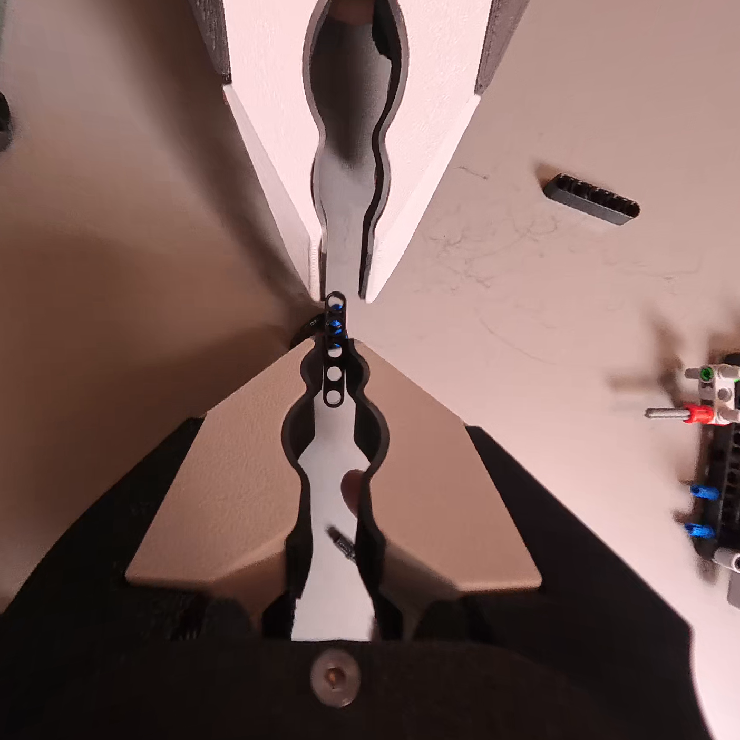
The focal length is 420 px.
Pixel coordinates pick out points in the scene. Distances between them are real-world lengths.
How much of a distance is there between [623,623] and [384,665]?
0.035 metres

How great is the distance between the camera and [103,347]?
162 millimetres

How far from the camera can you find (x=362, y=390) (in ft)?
0.349

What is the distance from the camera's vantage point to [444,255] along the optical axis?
185mm

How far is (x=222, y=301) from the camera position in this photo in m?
0.170

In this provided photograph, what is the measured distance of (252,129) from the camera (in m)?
0.111

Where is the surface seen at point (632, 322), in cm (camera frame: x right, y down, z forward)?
(11.2, -2.0, 19.4)

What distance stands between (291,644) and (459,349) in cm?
14.6

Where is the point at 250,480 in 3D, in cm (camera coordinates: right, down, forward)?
(-2.3, 2.1, 7.8)

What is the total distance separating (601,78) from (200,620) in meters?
0.251

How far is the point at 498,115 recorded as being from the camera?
0.192m

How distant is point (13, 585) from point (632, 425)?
0.259 meters

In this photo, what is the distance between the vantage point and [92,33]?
0.170m

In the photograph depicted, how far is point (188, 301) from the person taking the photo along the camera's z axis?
0.168 meters

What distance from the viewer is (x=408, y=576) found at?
69 mm

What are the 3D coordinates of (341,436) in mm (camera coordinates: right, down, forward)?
(-13, 27, 173)
